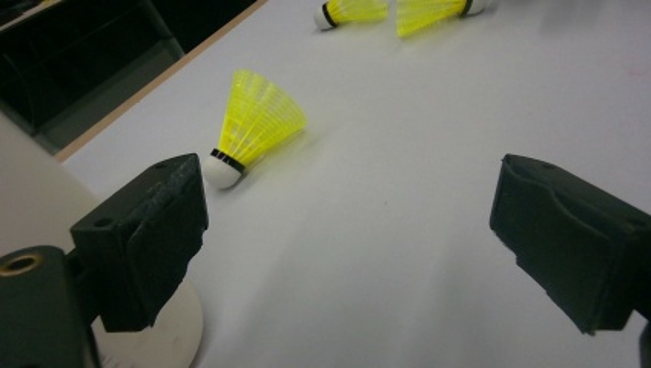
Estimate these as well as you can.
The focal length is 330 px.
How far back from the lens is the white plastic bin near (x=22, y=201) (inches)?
3.9 inches
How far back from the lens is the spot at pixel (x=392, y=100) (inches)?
10.5 inches
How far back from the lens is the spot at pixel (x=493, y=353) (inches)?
5.0 inches
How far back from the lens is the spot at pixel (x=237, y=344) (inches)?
6.4 inches
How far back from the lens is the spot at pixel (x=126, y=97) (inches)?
64.3 inches
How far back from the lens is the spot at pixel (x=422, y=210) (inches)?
7.3 inches
